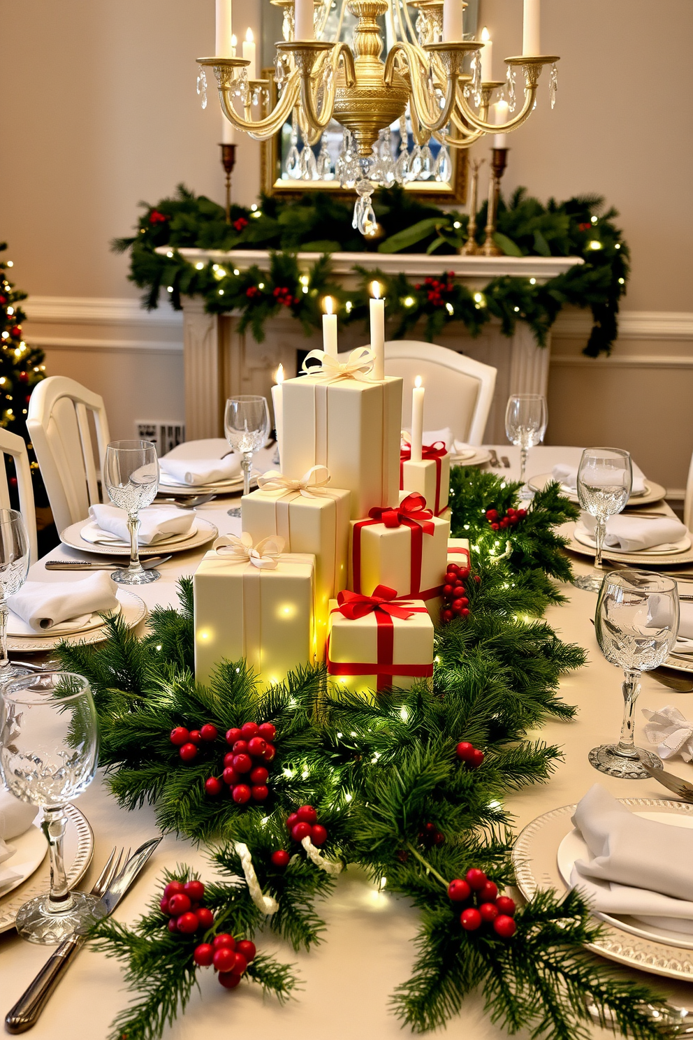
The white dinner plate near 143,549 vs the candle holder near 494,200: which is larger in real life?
the candle holder

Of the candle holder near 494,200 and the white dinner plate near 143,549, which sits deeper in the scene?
the candle holder

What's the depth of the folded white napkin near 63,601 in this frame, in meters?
about 2.06 meters

